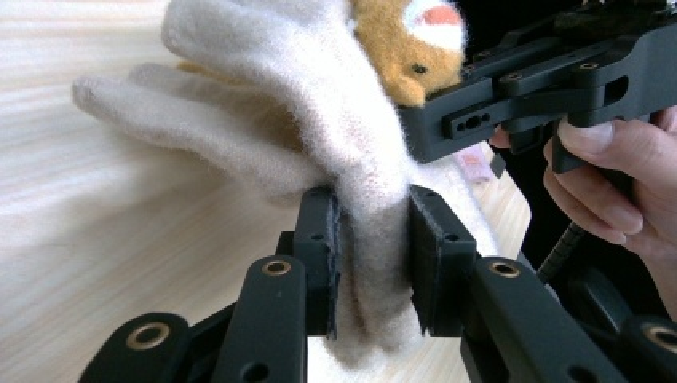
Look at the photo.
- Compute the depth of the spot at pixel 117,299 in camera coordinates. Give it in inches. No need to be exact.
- ~6 in.
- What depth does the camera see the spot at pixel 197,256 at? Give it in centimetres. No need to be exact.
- ~18 cm.
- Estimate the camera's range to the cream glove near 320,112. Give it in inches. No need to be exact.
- ~4 in.
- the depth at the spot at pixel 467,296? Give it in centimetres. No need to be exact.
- ~7 cm.
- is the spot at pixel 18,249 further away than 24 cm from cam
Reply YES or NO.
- NO.
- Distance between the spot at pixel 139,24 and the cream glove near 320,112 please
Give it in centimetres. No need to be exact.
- ~20 cm.
